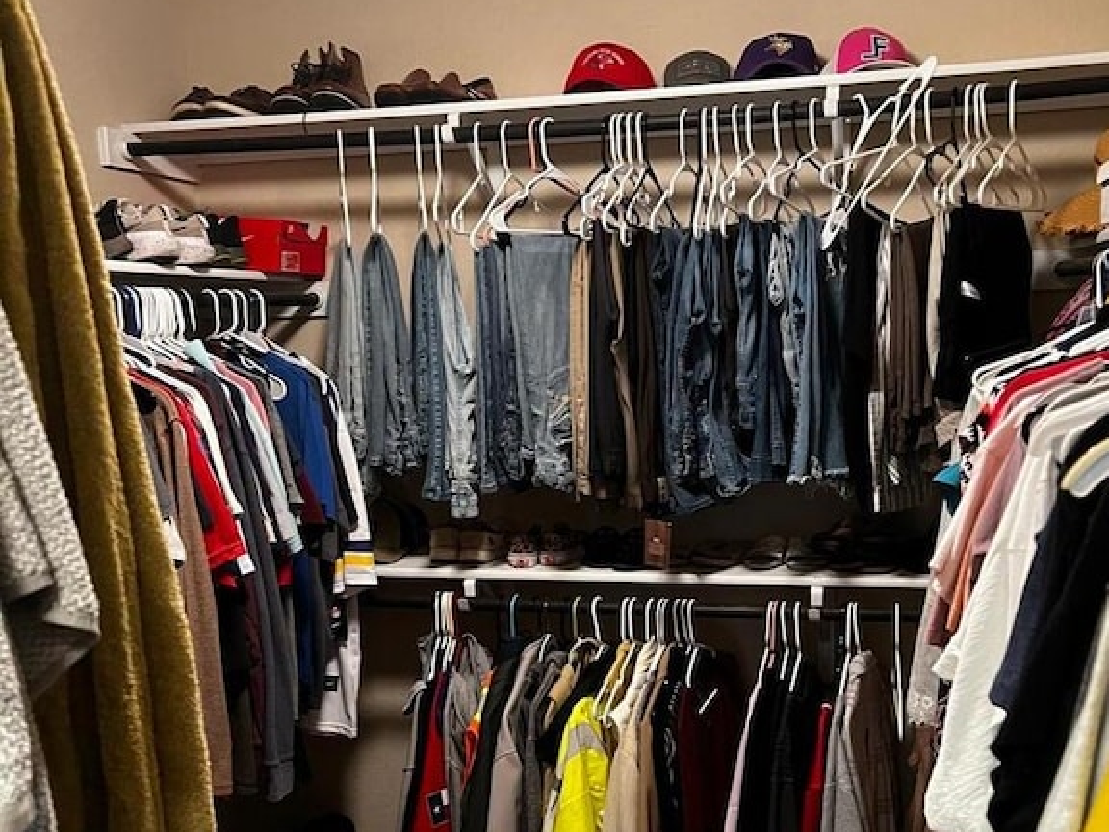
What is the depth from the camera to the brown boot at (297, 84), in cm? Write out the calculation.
Opposite edges: (314, 57), (277, 113)
Real size parallel to the image plane ≈ 15.7 cm
Size in pixels = √((314 − 277)² + (113 − 57)²) = 67 px
Focal length ≈ 1110 px
Depth = focal length × real size ÷ size in pixels = 1110 × 15.7 ÷ 67 = 260.1 cm
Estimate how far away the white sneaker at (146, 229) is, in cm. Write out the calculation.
Opposite edges: (151, 205), (151, 261)
Real size parallel to the image plane ≈ 11.6 cm
Size in pixels = 261 − 205 = 56 px
Depth = focal length × real size ÷ size in pixels = 1110 × 11.6 ÷ 56 = 229.9 cm
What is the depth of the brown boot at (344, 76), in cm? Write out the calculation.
Opposite edges: (340, 45), (340, 109)
Real size parallel to the image plane ≈ 15.1 cm
Size in pixels = 109 − 45 = 64 px
Depth = focal length × real size ÷ size in pixels = 1110 × 15.1 ÷ 64 = 261.9 cm
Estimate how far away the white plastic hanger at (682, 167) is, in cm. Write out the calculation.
Opposite edges: (687, 109), (657, 229)
Real size parallel to the image plane ≈ 28.7 cm
Size in pixels = √((687 − 657)² + (229 − 109)²) = 124 px
Depth = focal length × real size ÷ size in pixels = 1110 × 28.7 ÷ 124 = 256.9 cm
